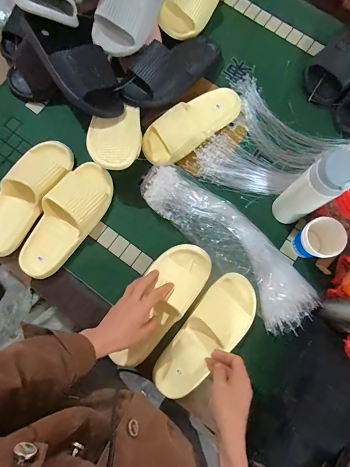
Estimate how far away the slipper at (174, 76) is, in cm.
65.1
